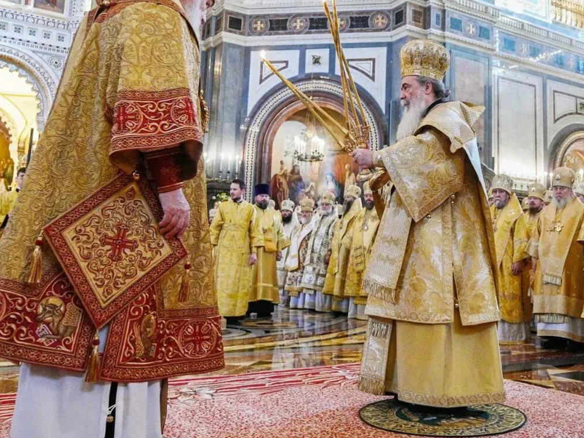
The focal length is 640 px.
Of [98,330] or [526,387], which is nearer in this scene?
[98,330]

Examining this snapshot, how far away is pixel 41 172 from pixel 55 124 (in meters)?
0.16

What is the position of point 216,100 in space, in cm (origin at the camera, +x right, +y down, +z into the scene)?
(-135, -220, 1179)

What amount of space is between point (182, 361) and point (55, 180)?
2.33ft

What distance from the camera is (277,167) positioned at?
39.6 feet

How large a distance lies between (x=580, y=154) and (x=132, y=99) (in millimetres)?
13155

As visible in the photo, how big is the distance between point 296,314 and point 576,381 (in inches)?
232

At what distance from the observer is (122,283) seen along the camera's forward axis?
2.07 metres

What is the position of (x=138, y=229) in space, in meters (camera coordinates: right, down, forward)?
(-0.48, 0.03, 2.12)

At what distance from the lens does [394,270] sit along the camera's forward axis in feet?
9.97

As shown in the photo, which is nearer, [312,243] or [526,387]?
[526,387]

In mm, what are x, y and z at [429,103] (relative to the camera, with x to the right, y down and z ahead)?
(728, -615, 3264)

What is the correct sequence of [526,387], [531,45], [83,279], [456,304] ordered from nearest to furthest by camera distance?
1. [83,279]
2. [456,304]
3. [526,387]
4. [531,45]

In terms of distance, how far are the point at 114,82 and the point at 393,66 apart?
9620 mm

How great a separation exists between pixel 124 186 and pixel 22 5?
18434 mm

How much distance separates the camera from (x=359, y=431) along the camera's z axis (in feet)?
9.26

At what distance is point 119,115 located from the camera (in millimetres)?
2016

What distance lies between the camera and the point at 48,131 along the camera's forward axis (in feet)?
7.12

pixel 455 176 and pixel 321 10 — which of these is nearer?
pixel 455 176

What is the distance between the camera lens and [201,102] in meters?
2.37

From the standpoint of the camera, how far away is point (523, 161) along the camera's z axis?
11909mm

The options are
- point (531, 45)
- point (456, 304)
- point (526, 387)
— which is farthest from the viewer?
point (531, 45)

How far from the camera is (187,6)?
2441 millimetres
